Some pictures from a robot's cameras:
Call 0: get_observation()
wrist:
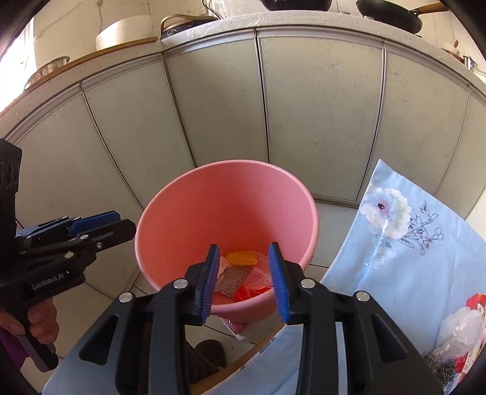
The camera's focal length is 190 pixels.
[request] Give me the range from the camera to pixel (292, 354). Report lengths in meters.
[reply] It's 0.107 m away.
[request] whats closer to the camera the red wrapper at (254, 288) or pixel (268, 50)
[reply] The red wrapper at (254, 288) is closer.
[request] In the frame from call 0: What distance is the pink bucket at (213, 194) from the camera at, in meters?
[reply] Looks like 0.313 m.
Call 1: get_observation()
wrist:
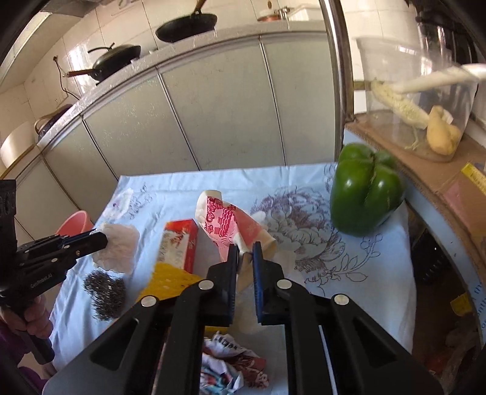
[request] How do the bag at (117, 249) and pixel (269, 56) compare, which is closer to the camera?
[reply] The bag at (117, 249), I think.
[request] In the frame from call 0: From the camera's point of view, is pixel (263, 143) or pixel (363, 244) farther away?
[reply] Pixel (263, 143) lies farther out.
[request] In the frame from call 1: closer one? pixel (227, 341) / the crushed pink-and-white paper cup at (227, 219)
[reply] I'd say pixel (227, 341).
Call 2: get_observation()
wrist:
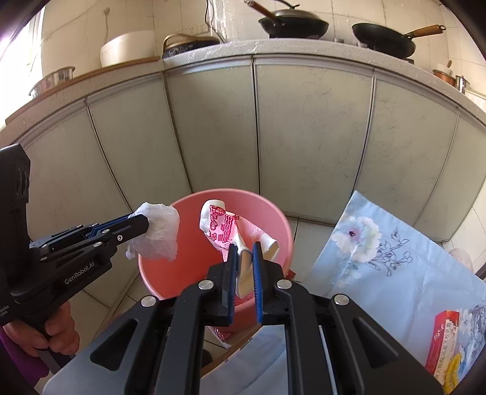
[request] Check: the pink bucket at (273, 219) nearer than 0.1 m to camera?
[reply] no
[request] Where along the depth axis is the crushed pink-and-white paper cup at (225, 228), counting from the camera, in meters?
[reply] 0.160 m.
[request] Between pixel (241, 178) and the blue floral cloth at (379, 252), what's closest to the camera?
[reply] The blue floral cloth at (379, 252) is nearer.
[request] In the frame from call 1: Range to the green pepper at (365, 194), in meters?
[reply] 0.132 m from the camera.
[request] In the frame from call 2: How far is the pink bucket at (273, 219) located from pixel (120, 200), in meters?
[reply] About 0.550 m, straight-line.
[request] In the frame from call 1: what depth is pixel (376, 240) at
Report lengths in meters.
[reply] 0.161 m.
